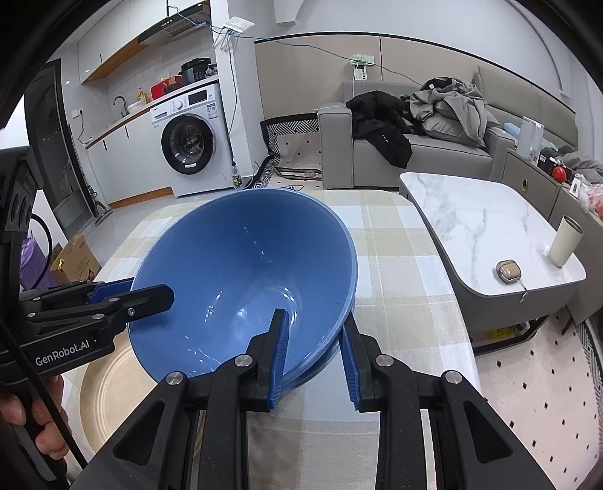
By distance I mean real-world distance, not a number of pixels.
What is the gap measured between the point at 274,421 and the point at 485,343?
878 mm

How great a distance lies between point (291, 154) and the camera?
8.002ft

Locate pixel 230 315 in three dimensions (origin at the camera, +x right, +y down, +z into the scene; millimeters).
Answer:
(-79, 54, 209)

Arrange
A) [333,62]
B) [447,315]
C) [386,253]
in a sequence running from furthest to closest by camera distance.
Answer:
[333,62] → [386,253] → [447,315]

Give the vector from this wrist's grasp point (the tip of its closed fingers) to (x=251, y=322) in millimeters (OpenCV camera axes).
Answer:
(-58, 23, 77)

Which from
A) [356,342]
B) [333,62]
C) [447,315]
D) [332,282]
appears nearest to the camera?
[356,342]

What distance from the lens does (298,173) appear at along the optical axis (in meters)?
2.020

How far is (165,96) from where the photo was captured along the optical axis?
52.69 inches

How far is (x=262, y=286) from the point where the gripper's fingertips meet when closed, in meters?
0.106

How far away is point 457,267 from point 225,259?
1.599ft

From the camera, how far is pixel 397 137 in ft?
4.261

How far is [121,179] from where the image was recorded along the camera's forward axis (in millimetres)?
1953

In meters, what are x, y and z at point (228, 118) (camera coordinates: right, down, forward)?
(-0.670, -1.128, 1.518)

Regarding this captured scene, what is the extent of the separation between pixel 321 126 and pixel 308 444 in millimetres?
1527

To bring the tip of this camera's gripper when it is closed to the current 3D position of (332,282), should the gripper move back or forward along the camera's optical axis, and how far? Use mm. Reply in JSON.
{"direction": "forward", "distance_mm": 34}

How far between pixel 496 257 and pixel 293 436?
2.007 ft

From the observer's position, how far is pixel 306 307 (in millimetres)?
188

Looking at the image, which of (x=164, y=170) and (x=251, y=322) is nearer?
(x=251, y=322)

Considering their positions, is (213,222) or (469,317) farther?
(469,317)

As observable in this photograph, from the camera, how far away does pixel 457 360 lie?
0.730 ft

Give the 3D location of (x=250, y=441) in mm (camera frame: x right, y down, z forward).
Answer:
(-65, 189, 178)

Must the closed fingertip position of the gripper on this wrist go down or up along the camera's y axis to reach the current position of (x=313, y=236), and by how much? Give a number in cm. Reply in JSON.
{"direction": "up", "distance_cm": 5.5}

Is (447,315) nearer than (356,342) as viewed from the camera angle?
No

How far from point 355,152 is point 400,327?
1.399 m

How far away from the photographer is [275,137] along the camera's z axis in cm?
230.6

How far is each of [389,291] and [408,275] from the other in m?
0.047

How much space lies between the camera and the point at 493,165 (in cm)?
134.1
